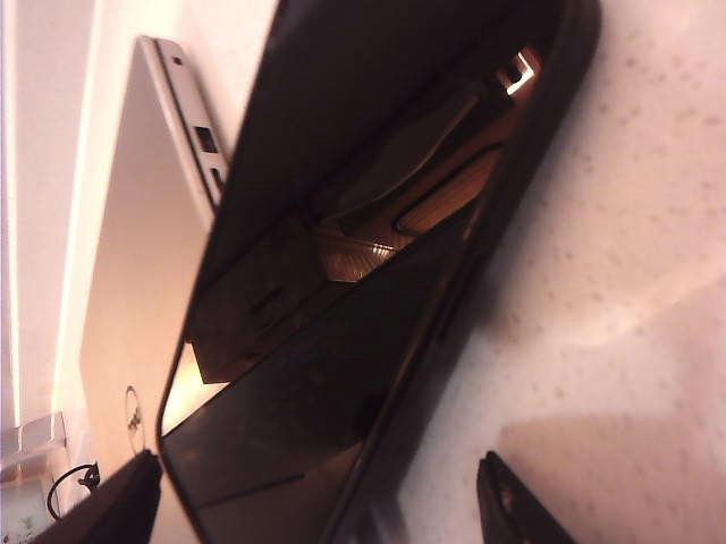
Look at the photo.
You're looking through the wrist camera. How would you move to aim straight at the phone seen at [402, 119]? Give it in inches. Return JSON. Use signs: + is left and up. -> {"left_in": -0.6, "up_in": 2.1}
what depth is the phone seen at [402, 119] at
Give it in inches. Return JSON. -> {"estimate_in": 4.1}
